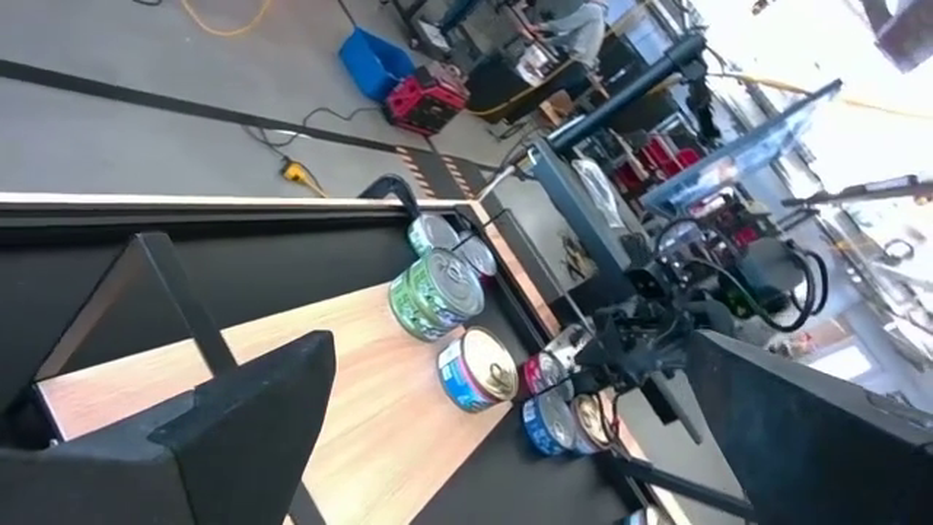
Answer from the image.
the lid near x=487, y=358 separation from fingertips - 41 cm
